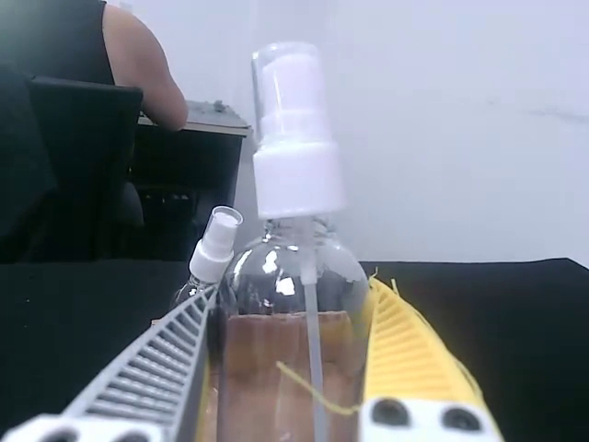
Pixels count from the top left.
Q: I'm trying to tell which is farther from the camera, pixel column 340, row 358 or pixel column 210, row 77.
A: pixel column 210, row 77
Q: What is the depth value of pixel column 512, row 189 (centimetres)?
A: about 76.4 cm
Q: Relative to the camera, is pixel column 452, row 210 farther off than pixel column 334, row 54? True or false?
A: false
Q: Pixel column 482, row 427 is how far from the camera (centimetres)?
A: about 7.4 cm
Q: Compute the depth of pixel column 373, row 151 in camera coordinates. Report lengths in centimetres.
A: about 110.1 cm
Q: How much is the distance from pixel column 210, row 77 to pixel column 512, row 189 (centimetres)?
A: about 114.1 cm
